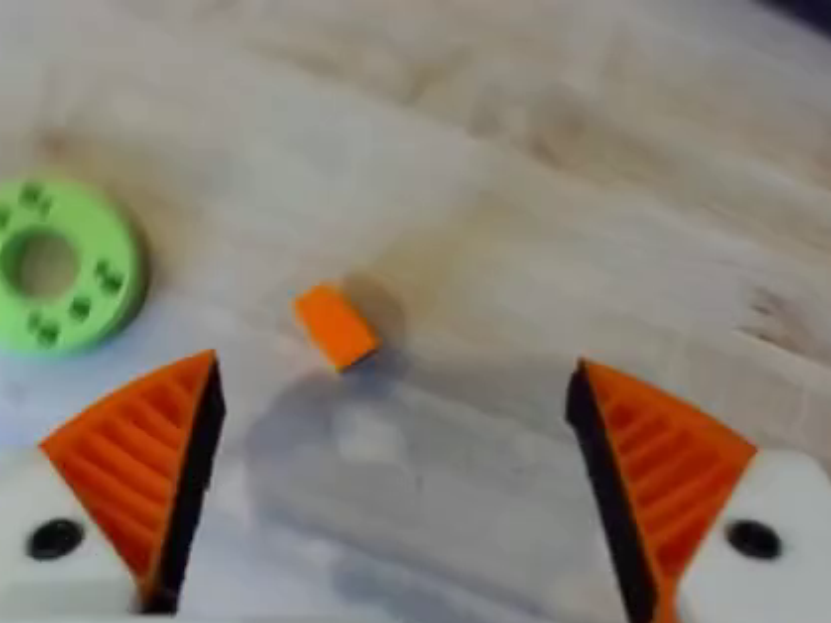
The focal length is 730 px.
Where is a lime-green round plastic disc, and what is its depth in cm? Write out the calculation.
Pixel: (36, 207)
Edge pixels: (44, 179), (44, 352)
Size in pixels = 352 − 179 = 173 px
Physical size ≈ 8.2 cm
Distance from the camera = focal length × physical size ÷ size in pixels = 730 × 8.2 ÷ 173 = 34.6 cm
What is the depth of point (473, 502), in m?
0.372
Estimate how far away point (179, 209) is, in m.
0.368
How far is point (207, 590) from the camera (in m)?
0.359
